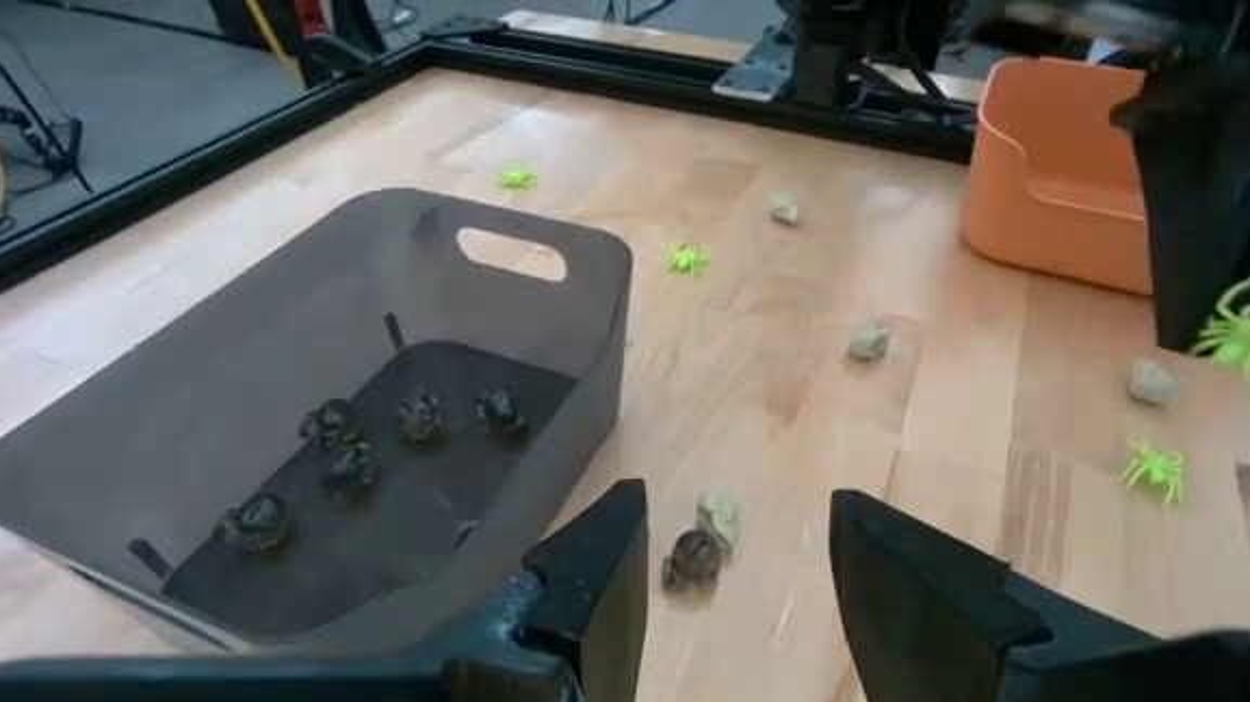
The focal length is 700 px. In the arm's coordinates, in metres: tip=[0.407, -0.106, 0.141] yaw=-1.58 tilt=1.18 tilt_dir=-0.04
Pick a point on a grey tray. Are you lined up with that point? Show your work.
Grey tray: at (193, 401)
Spot straight below the gripper: below the image
Error right in the image: about -0.180 m
Error up in the image: about 0.123 m
Image right, in the arm's axes = (cos(yaw), sin(yaw)) = (cos(-1.58), sin(-1.58)) = (-0.009, -1.000)
Image up, in the arm's axes = (-sin(yaw), cos(yaw)) = (1.000, -0.009)
Move = error right * image right + error up * image up = -0.180 * (-0.009, -1.000) + 0.123 * (1.000, -0.009) = (0.125, 0.179) m
New position = tip + move = (0.407, -0.106) + (0.125, 0.179) = (0.532, 0.073) m
Distance to move = sqrt(0.125^2 + 0.179^2) = 0.218 m
Lined up (within 0.02 m)? 0.218 >= 0.02, so no
